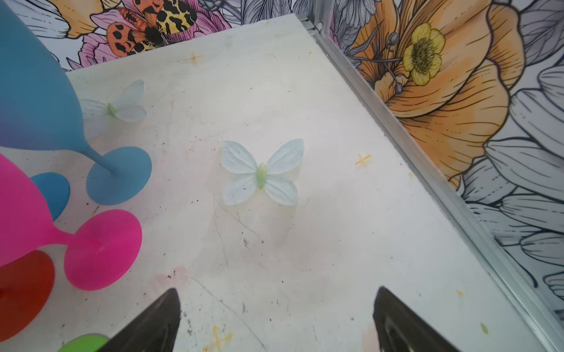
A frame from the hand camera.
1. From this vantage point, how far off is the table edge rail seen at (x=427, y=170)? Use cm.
The camera is 25.5 cm from the table edge rail seen at (x=427, y=170).
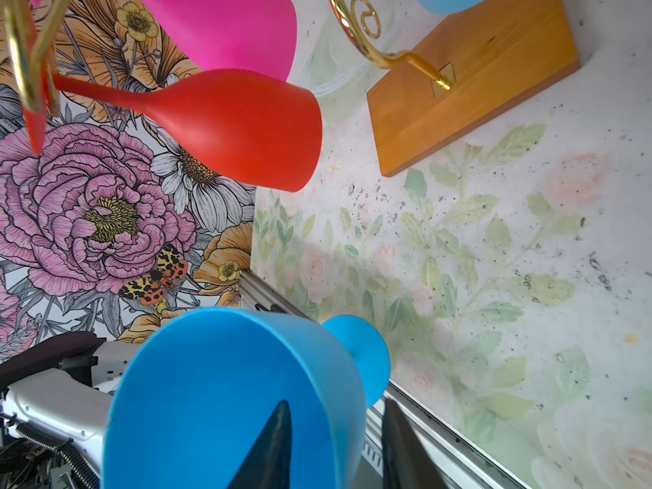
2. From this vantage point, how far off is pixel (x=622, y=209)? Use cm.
The camera is 21.3 cm from pixel (x=622, y=209).
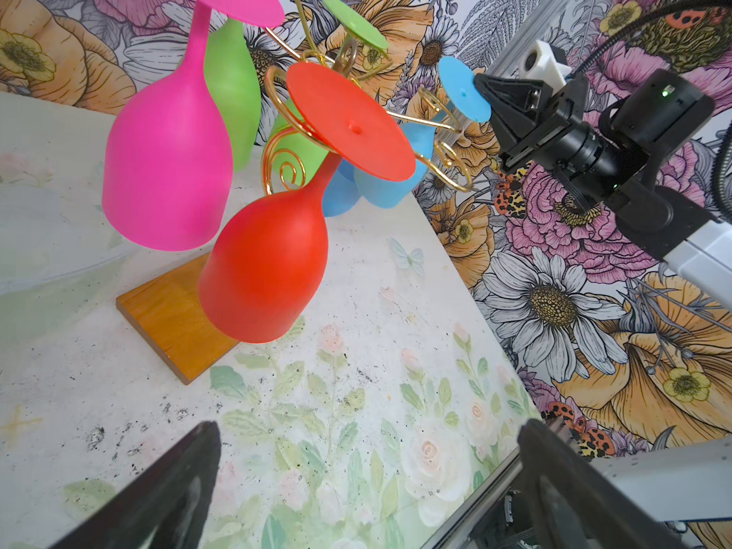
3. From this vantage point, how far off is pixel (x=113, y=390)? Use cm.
The camera is 32.4 cm from pixel (x=113, y=390).
